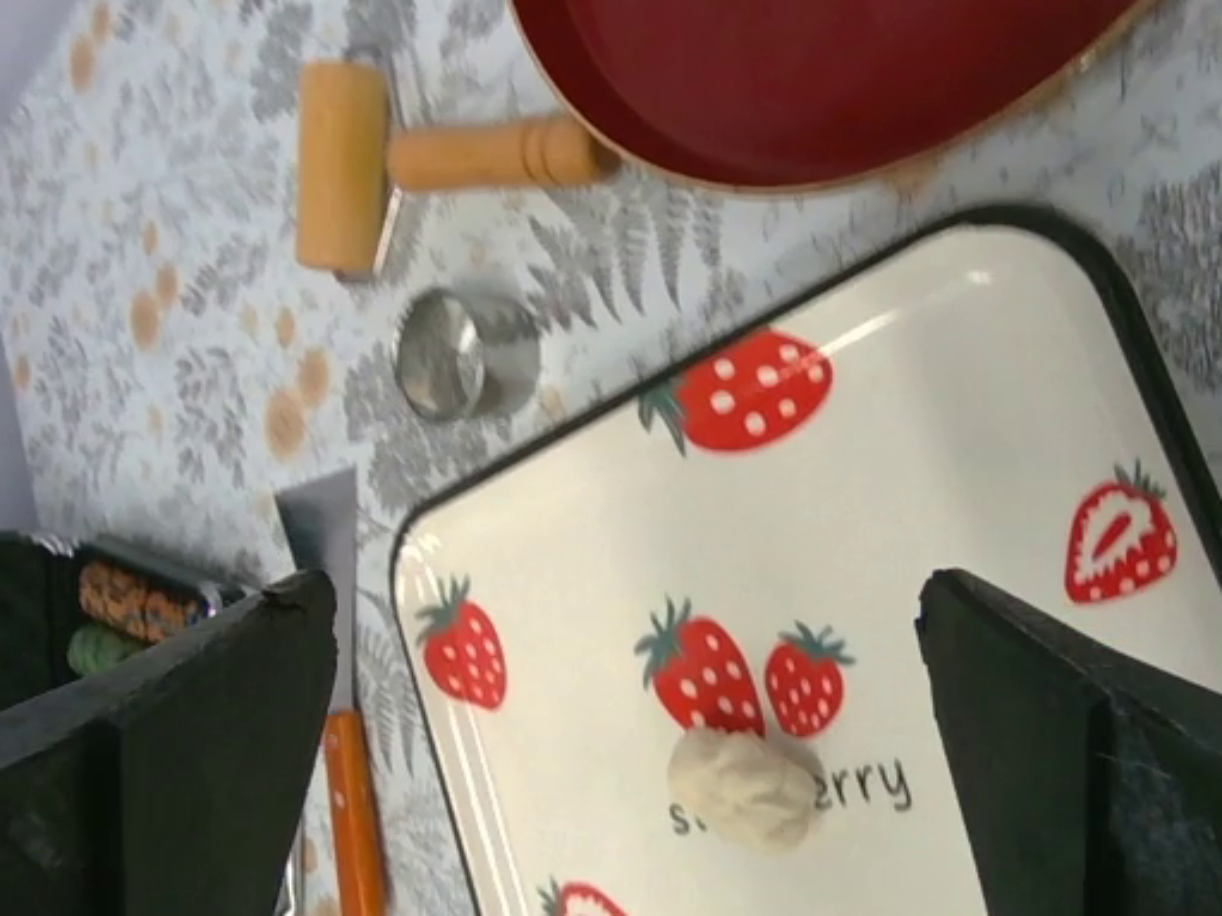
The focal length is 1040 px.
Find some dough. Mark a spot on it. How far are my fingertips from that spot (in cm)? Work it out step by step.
Where the fingertips would meet: pixel (628, 587), depth ≈ 14.9 cm
Dough: pixel (744, 785), depth ≈ 35.4 cm
Forward = object depth - fingertip depth = 35.4 - 14.9 = 20.5 cm
Right of the fingertips ≈ 3.9 cm
Down from the fingertips ≈ 9.3 cm
Distance = √(forward² + right² + down²) = √(20.5² + 3.9² + 9.3²) = 22.8 cm
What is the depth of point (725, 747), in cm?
36.7
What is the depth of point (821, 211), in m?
0.355
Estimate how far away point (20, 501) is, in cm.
88.8
